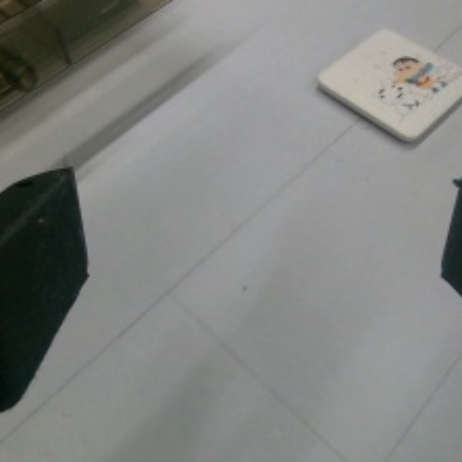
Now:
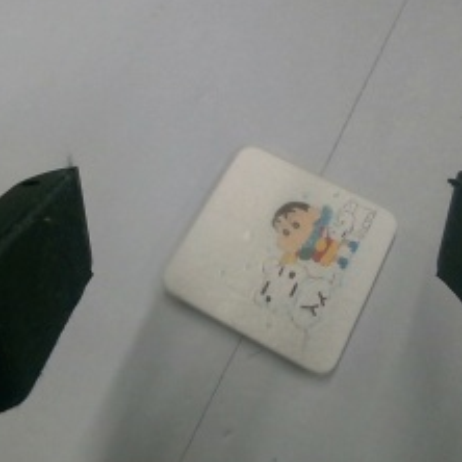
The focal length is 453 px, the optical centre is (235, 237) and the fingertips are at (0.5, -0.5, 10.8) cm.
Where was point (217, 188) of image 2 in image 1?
[362, 43]
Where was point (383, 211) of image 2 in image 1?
out of view
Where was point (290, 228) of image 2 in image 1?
[404, 68]
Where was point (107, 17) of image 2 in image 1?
out of view
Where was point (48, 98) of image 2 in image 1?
out of view
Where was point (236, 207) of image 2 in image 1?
[372, 53]
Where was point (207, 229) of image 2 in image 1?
[351, 59]
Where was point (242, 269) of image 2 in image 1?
[368, 81]
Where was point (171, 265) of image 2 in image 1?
[324, 70]
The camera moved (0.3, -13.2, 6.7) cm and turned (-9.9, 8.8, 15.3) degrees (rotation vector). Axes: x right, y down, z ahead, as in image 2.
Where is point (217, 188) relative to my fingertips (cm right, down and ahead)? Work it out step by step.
Match in image 1: (362, 43)
Lens distortion: small
Without the rotation = (362, 43) rotated by (9.9, -8.8, -15.3) degrees = (229, -72)
Disparity in y = -72 − 188 = -260 px
Pixels from centre = -72 − 237 = -309 px
Depth = (focal length × move down − pixels from centre × move ahead) / disparity = (453 × (-13.2) − (-309) × 6.7) / (-260) = (-5979.6 − (-2070.3)) / (-260) = -3909.3 / (-260) = 15.0 cm
Right of the camera = (x − centre x) × depth / focal length = (217 − 235) × 15.0 / 453 = -0.6 cm
Down from the camera = (y − centre y) × depth / focal length = (188 − 237) × 15.0 / 453 = -1.6 cm
Offset = (right, down, depth) − fingertips = (-0.6, -1.6, 15.0) − (0.5, -0.5, 10.8) = (-1.1, -1.1, 4.2) cm
Between the fingers? no
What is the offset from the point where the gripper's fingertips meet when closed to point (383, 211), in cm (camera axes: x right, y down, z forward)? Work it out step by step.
Match in image 1: out of view, so can't triangulate
Depth ≈ 14.7 cm
Right of the camera = (x − centre x) × depth / focal length = (383 − 235) × 14.7 / 453 = 4.8 cm
Down from the camera = (y − centre y) × depth / focal length = (211 − 237) × 14.7 / 453 = -0.8 cm
Offset = (right, down, depth) − fingertips = (4.8, -0.8, 14.7) − (0.5, -0.5, 10.8) = (4.3, -0.3, 3.9) cm
Between the fingers? no
